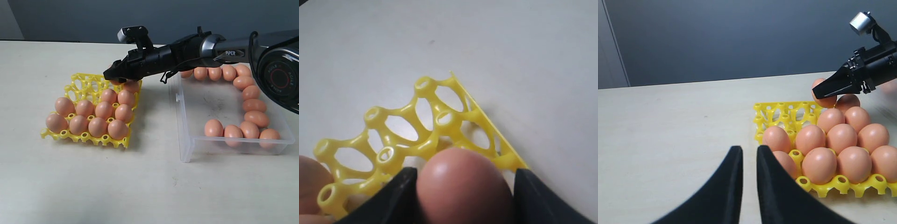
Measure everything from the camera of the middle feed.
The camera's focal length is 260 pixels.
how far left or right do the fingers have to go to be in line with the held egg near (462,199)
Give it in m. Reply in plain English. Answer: Roughly 0.002 m left.
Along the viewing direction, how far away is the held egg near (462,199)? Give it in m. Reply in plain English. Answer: About 0.096 m.
